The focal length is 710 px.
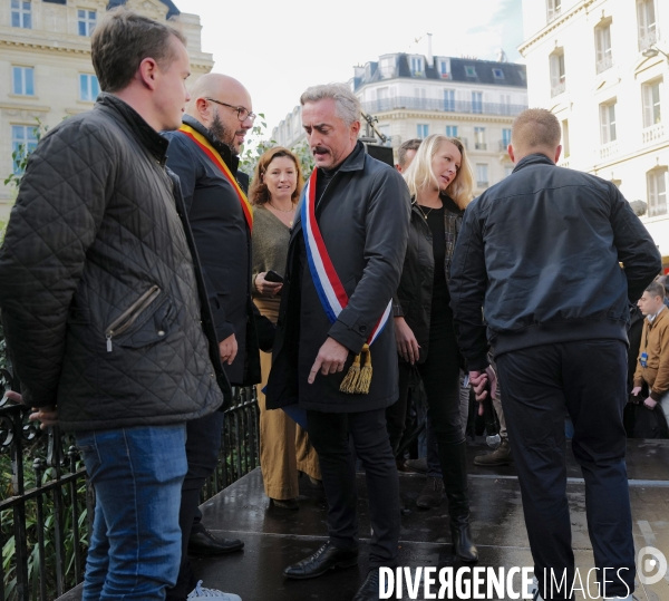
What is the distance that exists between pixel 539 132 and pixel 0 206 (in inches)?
1305

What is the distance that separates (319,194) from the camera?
3168mm

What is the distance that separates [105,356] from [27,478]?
3.13 meters

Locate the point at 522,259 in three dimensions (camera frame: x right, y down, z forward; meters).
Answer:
(0.74, -0.16, 2.79)

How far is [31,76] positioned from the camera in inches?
1312

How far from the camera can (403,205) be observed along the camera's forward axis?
2.98 meters

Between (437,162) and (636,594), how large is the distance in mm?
2204

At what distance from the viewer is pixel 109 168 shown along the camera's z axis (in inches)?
72.6

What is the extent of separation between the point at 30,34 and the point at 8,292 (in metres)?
36.5

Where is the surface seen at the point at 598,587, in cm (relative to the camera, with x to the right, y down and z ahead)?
(107, 116, 288)

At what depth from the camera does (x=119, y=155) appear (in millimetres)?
1887

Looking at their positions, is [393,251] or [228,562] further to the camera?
[228,562]

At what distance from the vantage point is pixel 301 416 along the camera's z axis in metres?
3.60

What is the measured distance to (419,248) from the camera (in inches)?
140

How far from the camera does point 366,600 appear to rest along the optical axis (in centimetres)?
283

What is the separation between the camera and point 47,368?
1.84 metres

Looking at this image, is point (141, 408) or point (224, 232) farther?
point (224, 232)

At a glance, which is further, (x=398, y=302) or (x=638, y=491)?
(x=638, y=491)

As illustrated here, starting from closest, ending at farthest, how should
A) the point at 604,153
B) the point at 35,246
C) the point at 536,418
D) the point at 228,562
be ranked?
the point at 35,246
the point at 536,418
the point at 228,562
the point at 604,153

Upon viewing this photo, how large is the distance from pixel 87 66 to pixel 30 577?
34.8m

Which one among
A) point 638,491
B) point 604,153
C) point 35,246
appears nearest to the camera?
point 35,246

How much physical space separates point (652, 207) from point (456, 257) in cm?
2574

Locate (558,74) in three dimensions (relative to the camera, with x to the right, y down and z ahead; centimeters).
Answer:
(1007, -1019, 3189)
